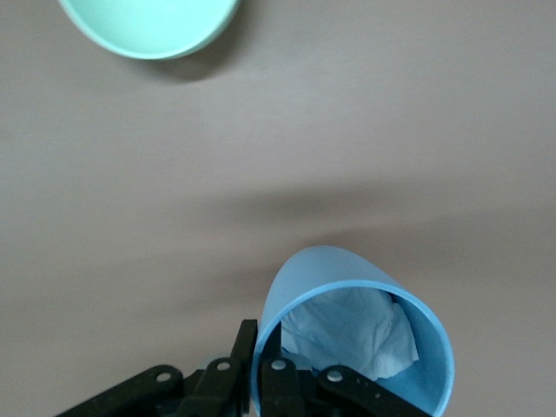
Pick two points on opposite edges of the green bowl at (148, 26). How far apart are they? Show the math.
True span: about 10.0 cm
Edges: (79, 30), (223, 30)
Apparent span = 223 - 79 = 144 px
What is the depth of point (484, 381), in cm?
34.2
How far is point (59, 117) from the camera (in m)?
0.299
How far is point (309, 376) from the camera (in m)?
0.119
